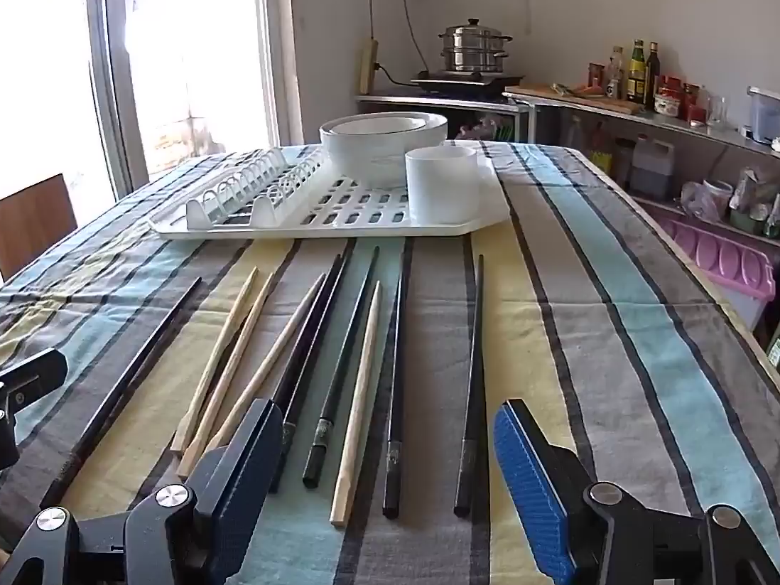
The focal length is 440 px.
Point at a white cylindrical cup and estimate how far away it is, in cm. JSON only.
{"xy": [441, 173], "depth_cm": 37.7}
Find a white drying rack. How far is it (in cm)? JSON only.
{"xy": [318, 211], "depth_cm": 46.1}
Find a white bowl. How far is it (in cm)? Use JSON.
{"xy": [366, 147], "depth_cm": 46.0}
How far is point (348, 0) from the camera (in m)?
1.456
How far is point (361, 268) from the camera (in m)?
0.359
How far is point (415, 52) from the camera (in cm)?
182.8
